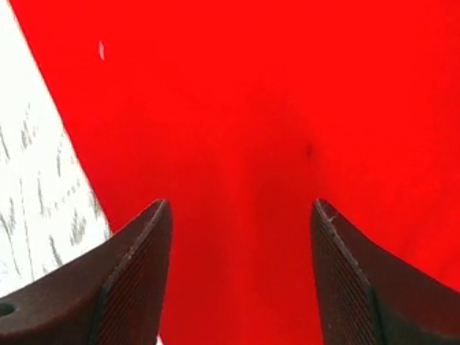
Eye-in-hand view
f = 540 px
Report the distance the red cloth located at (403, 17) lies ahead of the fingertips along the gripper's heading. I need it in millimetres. Close to 93 mm.
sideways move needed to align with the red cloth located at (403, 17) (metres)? 0.06 m to the right.
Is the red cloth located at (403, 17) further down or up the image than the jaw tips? The red cloth located at (403, 17) is further up in the image.
